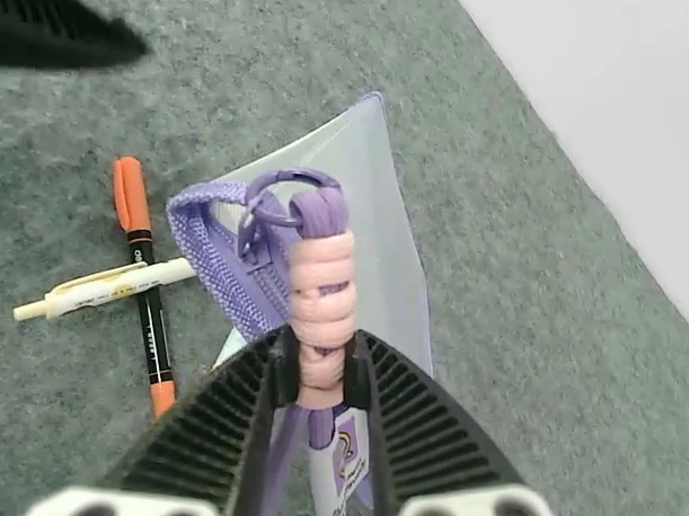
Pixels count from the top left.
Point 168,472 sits 8.0 centimetres from the camera.
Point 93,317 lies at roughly 23.4 centimetres from the camera.
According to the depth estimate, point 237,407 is 9.8 centimetres from the camera.
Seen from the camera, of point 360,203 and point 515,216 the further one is point 515,216.
